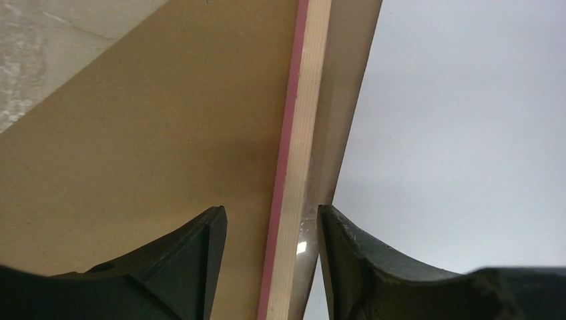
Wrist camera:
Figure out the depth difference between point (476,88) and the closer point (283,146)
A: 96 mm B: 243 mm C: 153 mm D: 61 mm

D

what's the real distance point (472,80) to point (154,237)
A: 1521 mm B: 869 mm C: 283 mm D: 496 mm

C

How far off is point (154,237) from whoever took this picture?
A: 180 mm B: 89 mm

A

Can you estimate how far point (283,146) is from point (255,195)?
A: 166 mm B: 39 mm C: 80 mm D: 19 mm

B

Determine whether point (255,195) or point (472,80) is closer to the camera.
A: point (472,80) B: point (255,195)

B

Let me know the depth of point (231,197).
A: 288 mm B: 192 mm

B

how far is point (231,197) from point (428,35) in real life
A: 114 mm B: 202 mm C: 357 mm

B

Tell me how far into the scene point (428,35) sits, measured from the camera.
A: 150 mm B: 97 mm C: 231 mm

C

